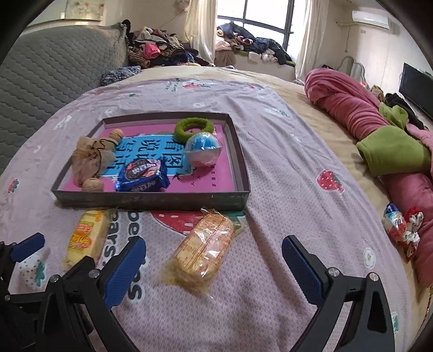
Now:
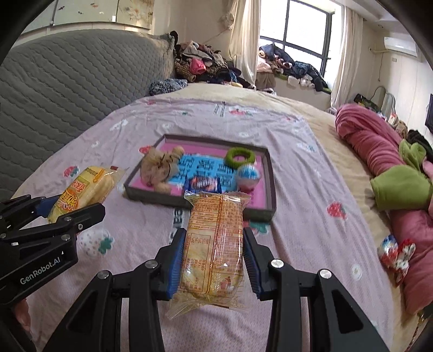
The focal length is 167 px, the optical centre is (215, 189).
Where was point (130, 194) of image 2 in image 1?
[61, 201]
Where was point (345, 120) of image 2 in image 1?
[316, 84]
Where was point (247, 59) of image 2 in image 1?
[204, 39]
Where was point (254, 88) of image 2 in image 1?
[213, 66]
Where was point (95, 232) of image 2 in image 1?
[31, 257]
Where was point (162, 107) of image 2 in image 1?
[109, 94]
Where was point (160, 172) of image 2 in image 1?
[90, 165]
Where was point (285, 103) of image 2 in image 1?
[246, 75]
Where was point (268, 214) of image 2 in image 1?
[239, 199]
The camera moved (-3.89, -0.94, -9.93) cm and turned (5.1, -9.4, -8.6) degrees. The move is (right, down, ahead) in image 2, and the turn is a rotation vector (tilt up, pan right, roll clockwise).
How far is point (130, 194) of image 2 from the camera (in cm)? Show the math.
Same point in image 1: (61, 201)
Lens distortion: too large to triangulate
Estimated depth: about 31.6 cm
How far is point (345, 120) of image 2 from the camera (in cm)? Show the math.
Same point in image 1: (316, 84)
Lens distortion: too large to triangulate
Estimated depth: about 61.5 cm
